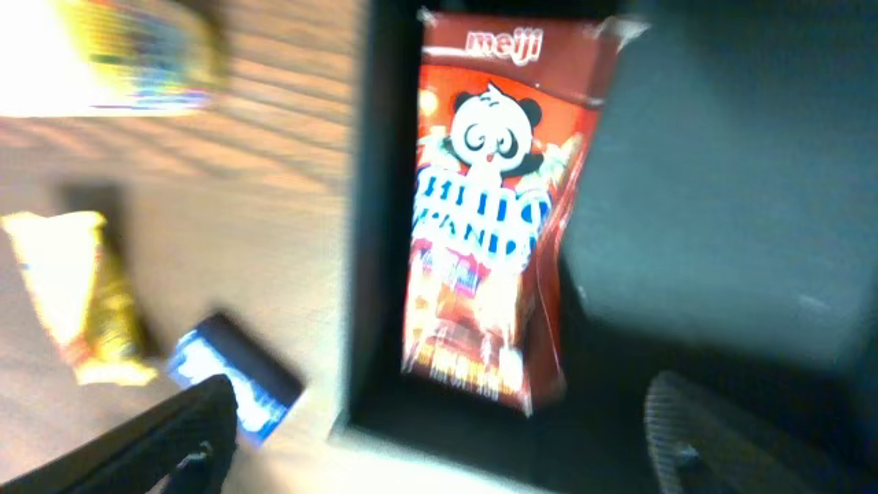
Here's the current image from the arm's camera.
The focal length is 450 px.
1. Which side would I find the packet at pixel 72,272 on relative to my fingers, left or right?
It's left for the packet at pixel 72,272.
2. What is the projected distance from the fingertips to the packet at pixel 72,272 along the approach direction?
The packet at pixel 72,272: 16.6 centimeters.
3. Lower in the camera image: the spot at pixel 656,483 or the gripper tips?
The spot at pixel 656,483 is lower in the camera image.
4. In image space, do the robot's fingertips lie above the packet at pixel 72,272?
No.
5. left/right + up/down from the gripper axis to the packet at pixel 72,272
The gripper should go 22.4 centimeters to the left and 5.7 centimeters down.
